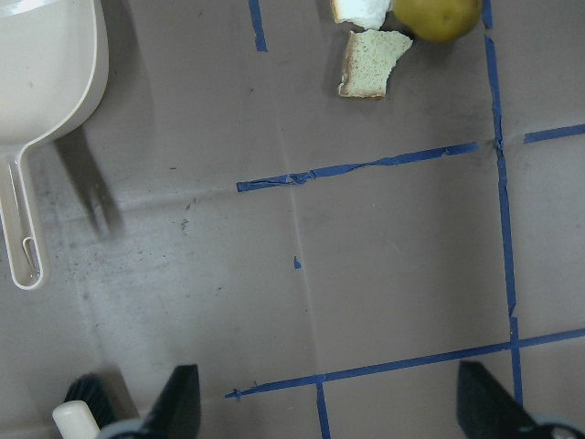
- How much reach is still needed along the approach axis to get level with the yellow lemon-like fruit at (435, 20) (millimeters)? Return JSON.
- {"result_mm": 263}
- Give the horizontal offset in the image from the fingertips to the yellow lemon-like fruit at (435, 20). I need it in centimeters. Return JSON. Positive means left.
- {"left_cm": -11.9}
